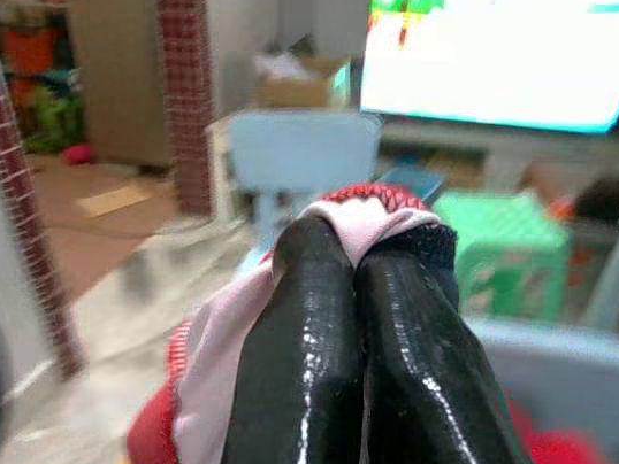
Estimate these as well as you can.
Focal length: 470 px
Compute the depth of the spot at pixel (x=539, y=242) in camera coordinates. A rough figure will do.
About 99 cm
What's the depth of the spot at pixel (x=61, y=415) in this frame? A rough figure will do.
About 104 cm
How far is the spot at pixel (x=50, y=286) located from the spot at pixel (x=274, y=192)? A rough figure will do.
About 54 cm
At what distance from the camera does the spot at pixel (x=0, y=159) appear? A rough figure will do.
About 90 cm
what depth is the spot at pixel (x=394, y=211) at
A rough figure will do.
About 9 cm
